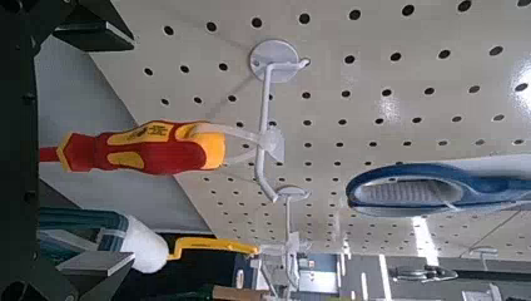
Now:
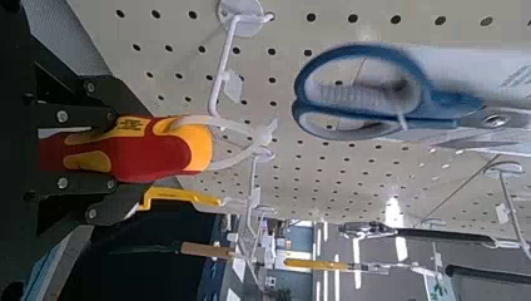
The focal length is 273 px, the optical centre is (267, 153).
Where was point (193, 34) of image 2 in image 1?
[223, 85]
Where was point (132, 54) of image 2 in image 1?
[160, 108]
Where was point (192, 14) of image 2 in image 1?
[222, 66]
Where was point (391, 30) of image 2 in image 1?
[438, 65]
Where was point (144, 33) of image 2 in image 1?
[173, 88]
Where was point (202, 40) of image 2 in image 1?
[232, 90]
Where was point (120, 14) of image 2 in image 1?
[149, 72]
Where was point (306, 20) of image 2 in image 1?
[344, 63]
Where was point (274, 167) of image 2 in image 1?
[308, 205]
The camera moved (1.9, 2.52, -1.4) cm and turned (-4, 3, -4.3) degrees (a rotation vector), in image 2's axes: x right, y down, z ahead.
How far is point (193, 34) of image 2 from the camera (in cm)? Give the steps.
In image 1: (223, 85)
Lens distortion: small
Corrected for the turn = (223, 85) rotated by (4, -3, 4.3) degrees = (213, 60)
Disparity in y = 60 - 34 = 26 px
Pixels from centre = 60 - 153 = -93 px
Depth = (focal length * move down - pixels from centre * move ahead) / disparity = (273 * 2.52 - (-93) * (-1.4)) / 26 = (687.96 - 130.2) / 26 = 557.76 / 26 = 21.5 cm
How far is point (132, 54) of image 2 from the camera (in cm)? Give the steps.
In image 1: (160, 108)
Lens distortion: small
Corrected for the turn = (160, 108) rotated by (4, -3, 4.3) degrees = (146, 78)
Disparity in y = 78 - 54 = 24 px
Pixels from centre = 78 - 153 = -75 px
Depth = (focal length * move down - pixels from centre * move ahead) / disparity = (273 * 2.52 - (-75) * (-1.4)) / 24 = (687.96 - 105) / 24 = 582.96 / 24 = 24.3 cm
